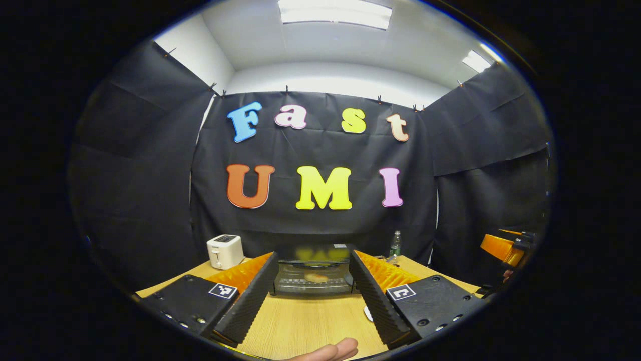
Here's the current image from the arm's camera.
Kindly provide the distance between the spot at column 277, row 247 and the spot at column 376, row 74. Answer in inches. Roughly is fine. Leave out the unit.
78
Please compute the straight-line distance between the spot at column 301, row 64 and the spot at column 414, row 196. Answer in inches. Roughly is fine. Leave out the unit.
67
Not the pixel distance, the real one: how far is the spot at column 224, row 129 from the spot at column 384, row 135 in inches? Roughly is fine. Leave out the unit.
45
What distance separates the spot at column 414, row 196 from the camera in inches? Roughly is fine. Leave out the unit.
38
